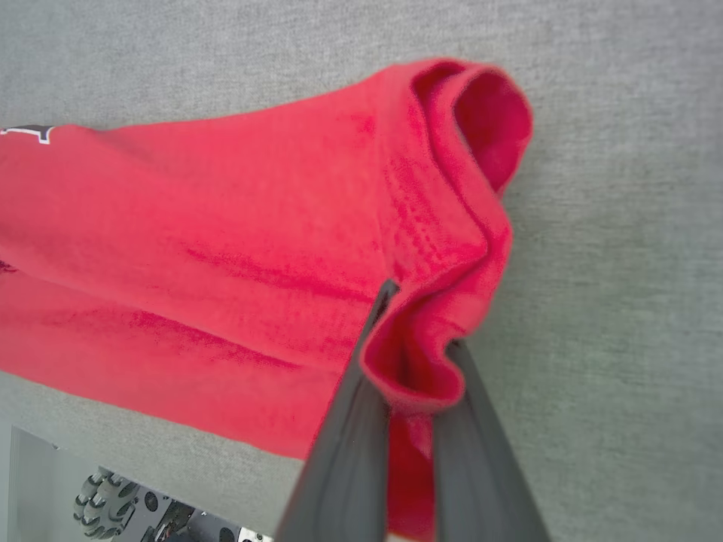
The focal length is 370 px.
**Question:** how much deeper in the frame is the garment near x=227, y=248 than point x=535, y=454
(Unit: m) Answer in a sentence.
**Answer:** The camera's distance to the garment near x=227, y=248 is greater than its distance to point x=535, y=454 by 0.048 m.

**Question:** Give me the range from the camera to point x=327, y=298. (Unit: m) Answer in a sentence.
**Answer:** The camera is separated from point x=327, y=298 by 0.146 m.

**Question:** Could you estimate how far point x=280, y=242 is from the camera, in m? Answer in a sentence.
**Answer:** Along the camera's viewing axis, point x=280, y=242 is 0.152 m out.

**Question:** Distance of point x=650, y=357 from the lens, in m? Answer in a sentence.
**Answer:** The camera depth at point x=650, y=357 is 0.100 m.

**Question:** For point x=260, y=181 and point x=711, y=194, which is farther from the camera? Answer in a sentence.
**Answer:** Of point x=260, y=181 and point x=711, y=194, the one farther from the camera is point x=260, y=181.

